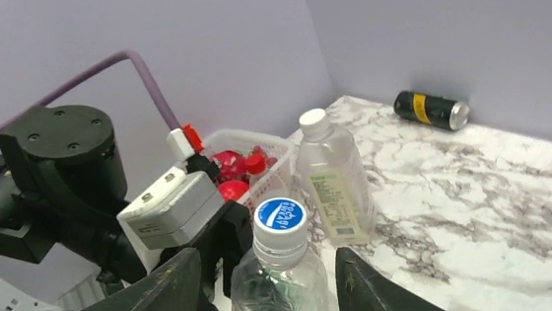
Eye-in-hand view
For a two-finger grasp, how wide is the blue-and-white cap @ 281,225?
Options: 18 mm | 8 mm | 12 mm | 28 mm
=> 28 mm
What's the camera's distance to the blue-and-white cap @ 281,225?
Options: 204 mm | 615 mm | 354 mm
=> 204 mm
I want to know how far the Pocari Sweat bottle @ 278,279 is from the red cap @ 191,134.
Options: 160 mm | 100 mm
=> 100 mm
